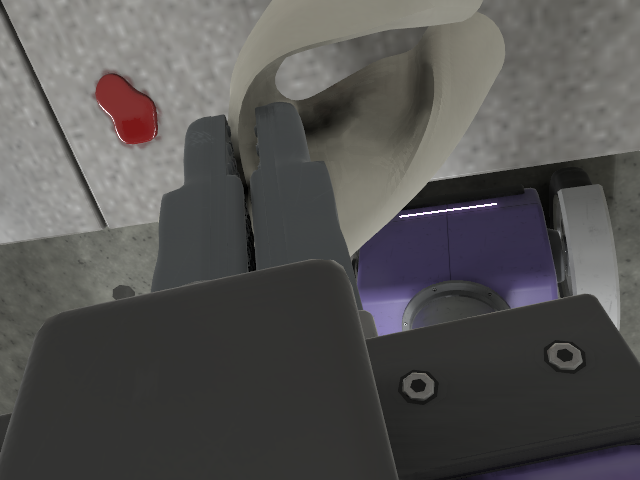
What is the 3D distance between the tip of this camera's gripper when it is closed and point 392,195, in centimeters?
4.6

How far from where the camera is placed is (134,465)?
0.143ft

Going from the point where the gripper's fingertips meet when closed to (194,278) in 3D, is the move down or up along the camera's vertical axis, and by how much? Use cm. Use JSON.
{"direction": "down", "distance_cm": 3.0}

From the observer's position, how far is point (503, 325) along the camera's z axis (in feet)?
0.242

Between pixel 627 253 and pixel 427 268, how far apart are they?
1.836 feet

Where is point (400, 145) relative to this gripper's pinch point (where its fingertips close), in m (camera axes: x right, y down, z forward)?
(0.045, -0.008, 0.037)

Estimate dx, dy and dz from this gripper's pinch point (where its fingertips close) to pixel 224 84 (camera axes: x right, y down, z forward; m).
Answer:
(-0.042, -0.075, 0.209)

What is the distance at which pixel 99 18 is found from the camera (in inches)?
14.11

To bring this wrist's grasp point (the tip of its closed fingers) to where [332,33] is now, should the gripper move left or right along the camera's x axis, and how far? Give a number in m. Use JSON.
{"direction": "right", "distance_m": 0.021}

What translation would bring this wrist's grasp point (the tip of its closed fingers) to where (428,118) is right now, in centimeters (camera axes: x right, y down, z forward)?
(5.5, -1.9, 4.4)

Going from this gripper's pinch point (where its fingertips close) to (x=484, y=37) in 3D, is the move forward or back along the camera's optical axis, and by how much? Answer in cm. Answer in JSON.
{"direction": "forward", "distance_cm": 8.3}

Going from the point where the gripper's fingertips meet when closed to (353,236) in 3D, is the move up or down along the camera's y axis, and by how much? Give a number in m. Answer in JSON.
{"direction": "down", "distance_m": 0.022}

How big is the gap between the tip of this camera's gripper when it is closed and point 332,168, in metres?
0.029

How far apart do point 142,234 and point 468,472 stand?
1.551 m

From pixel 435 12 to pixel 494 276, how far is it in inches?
34.01

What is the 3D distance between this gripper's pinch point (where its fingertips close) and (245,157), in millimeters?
27

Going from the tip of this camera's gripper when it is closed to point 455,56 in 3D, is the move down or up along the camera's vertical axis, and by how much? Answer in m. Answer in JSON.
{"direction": "up", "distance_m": 0.049}

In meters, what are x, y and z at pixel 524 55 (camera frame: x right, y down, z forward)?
(0.113, -0.102, 0.322)

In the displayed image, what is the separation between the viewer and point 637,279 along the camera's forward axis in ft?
4.347

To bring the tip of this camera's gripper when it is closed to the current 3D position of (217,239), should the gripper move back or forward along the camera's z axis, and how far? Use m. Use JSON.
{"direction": "back", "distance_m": 0.045}
